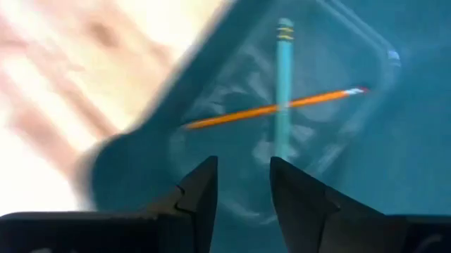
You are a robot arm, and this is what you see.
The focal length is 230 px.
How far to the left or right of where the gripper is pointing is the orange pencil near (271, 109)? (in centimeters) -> Roughly 3.6 centimeters to the right.
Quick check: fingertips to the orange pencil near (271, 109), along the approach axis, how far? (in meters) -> Around 0.138 meters to go.
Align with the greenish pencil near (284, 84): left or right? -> Right, judging by the image.
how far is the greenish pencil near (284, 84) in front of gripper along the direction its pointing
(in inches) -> Close to 5.7 inches.
